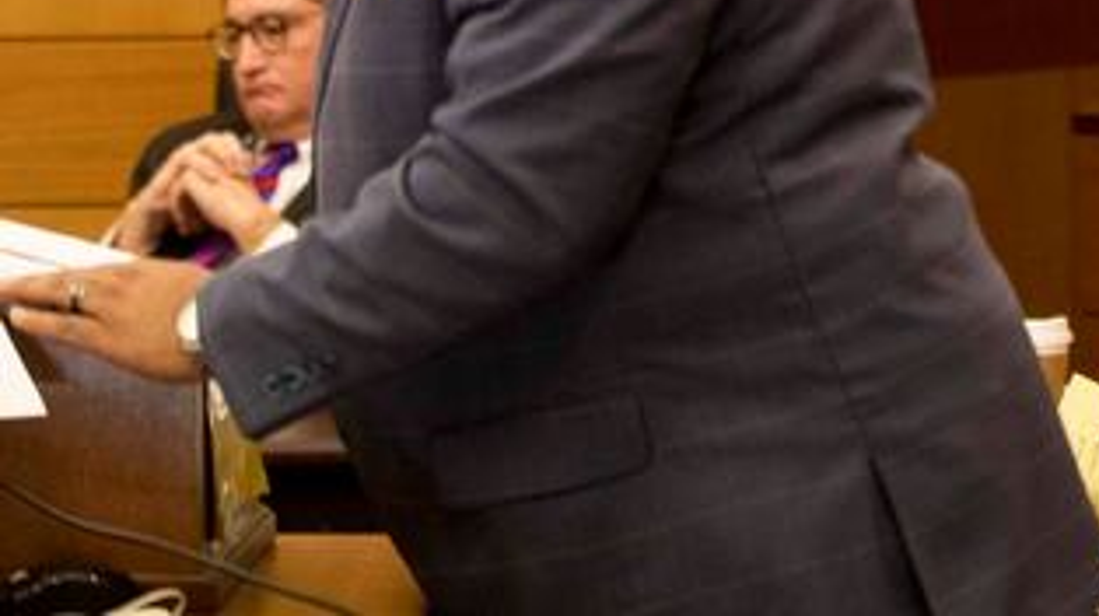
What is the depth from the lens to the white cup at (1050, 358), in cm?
635.2
